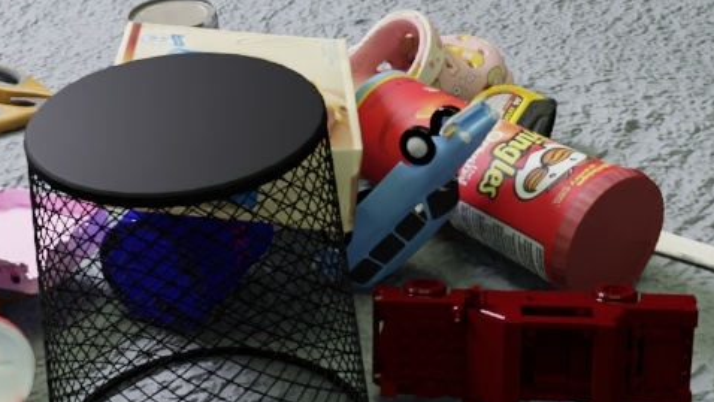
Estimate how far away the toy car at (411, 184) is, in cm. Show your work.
Opposite edges: (476, 103), (356, 286)
Physical size parallel to the image plane ≈ 13.5 cm
Size in the image = √((476 - 356)² + (286 - 103)²) = 219 px
Focal length ≈ 1370 px
Depth = focal length · physical size / size in the image = 1370 · 13.5 / 219 = 84.5 cm
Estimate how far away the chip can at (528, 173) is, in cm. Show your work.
Opposite edges: (359, 126), (654, 249)
Physical size parallel to the image plane ≈ 20.8 cm
Size in the image = √((654 - 359)² + (249 - 126)²) = 320 px
Depth = focal length · physical size / size in the image = 1370 · 20.8 / 320 = 89.0 cm
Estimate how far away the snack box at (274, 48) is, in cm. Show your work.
Opposite edges: (128, 22), (357, 189)
Physical size parallel to the image plane ≈ 17.8 cm
Size in the image = √((357 - 128)² + (189 - 22)²) = 283 px
Depth = focal length · physical size / size in the image = 1370 · 17.8 / 283 = 86.2 cm
